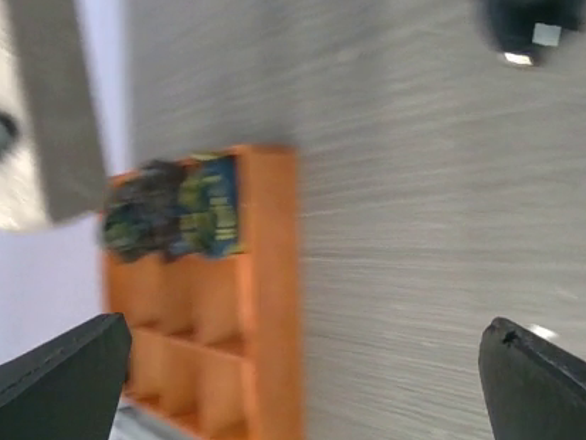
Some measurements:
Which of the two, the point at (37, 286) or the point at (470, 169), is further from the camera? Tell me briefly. Looks like the point at (37, 286).
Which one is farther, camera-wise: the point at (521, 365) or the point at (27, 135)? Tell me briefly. The point at (27, 135).
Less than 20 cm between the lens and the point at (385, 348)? nope
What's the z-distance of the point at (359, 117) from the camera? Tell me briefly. Somewhere near 44.3 cm.
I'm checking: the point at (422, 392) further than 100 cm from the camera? nope
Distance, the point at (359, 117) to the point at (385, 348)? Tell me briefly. approx 16.6 cm
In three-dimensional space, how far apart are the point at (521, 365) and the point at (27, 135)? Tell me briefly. I get 24.2 cm.
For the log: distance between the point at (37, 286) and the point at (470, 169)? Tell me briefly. I'd say 62.2 cm.
